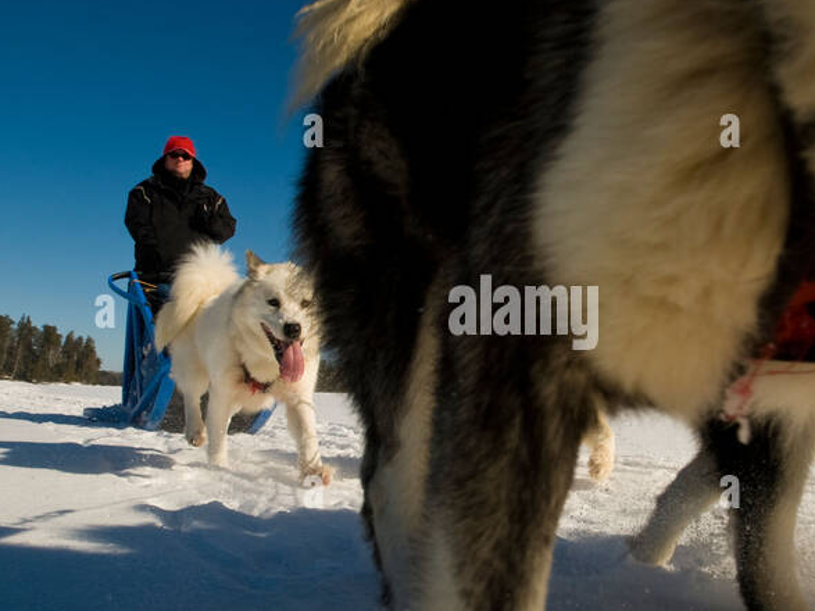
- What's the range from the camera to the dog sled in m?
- Around 3.77 m
